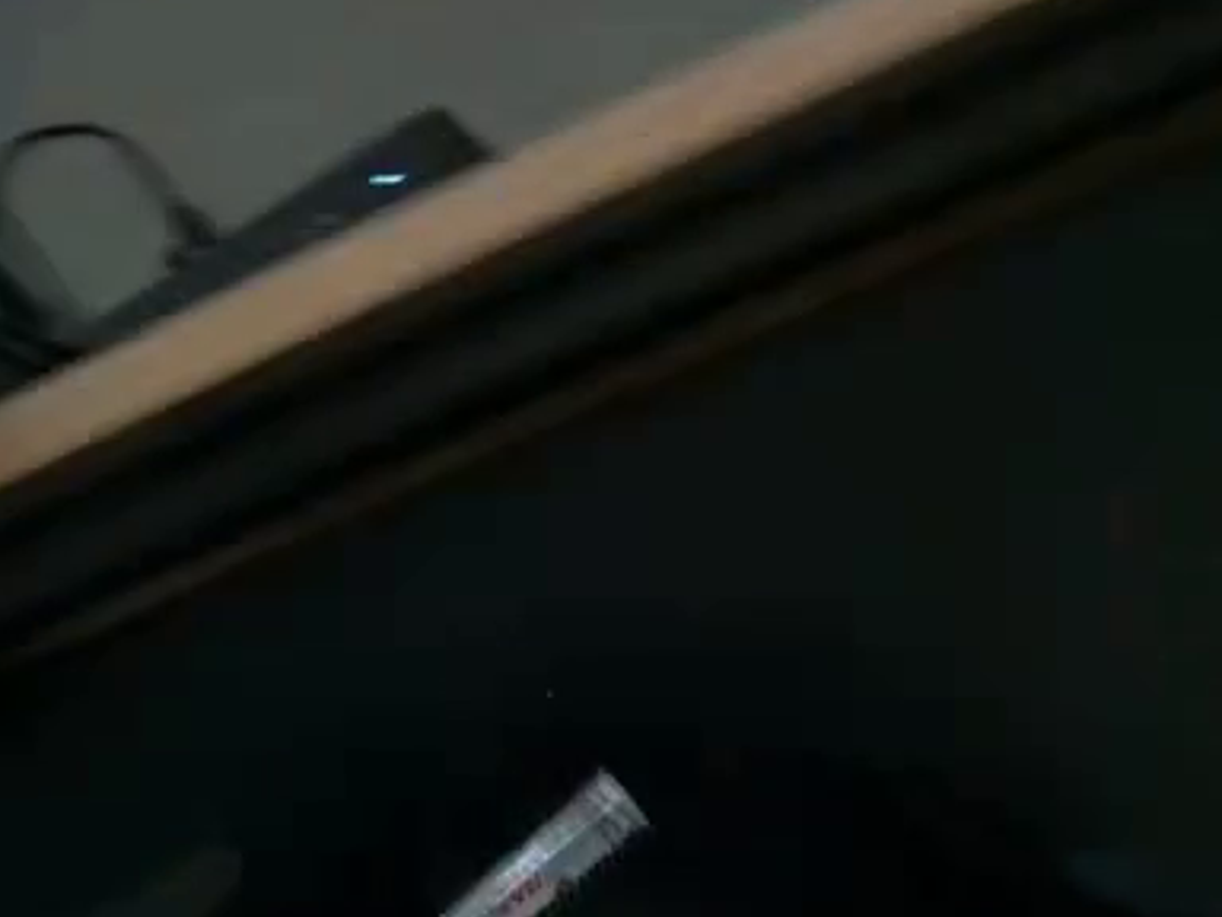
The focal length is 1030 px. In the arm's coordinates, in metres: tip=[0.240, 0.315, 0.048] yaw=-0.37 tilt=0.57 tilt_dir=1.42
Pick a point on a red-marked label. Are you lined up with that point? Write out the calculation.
Red-marked label: at (545, 867)
Going straight down, the gripper lands at: (616, 756)
Gap right in the picture ≈ -0.012 m
Gap up in the picture ≈ -0.017 m
Picture right, in the arm's axes = (cos(yaw), sin(yaw)) = (cos(-0.37), sin(-0.37)) = (0.932, -0.362)
Picture up, in the arm's axes = (-sin(yaw), cos(yaw)) = (0.362, 0.932)
Move = gap right × picture right + gap up × picture up = -0.012 × (0.932, -0.362) + (-0.017) × (0.362, 0.932) = (-0.017, -0.011) m
New position = tip + move = (0.240, 0.315) + (-0.017, -0.011) = (0.223, 0.304) m
Distance to move = √((-0.017)² + (-0.011)²) = 0.02025 m
Lined up (within 0.02 m)? 0.02025 ≥ 0.02, so no
